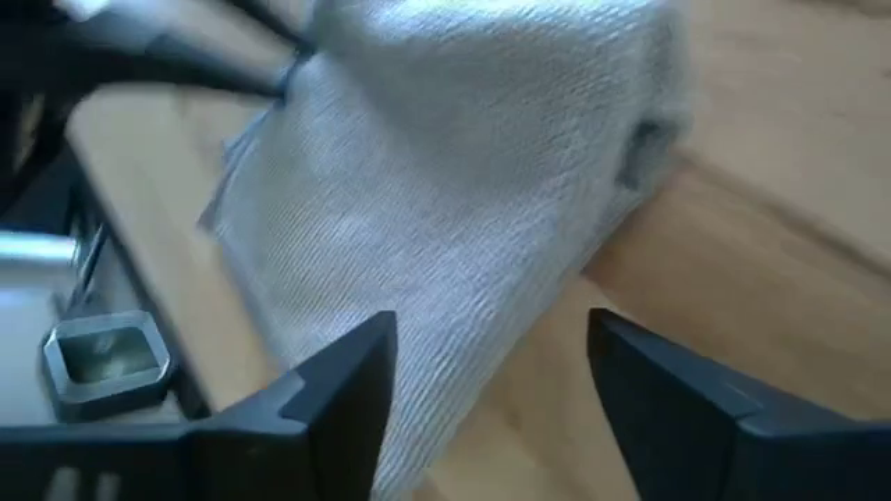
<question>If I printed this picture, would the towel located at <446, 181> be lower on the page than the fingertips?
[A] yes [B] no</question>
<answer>[B]</answer>
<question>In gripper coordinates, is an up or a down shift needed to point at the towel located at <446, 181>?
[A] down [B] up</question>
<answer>[B]</answer>
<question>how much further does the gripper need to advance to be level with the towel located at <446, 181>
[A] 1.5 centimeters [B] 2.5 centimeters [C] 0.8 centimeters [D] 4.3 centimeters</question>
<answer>[D]</answer>
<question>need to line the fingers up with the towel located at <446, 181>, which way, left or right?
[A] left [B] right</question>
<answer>[A]</answer>
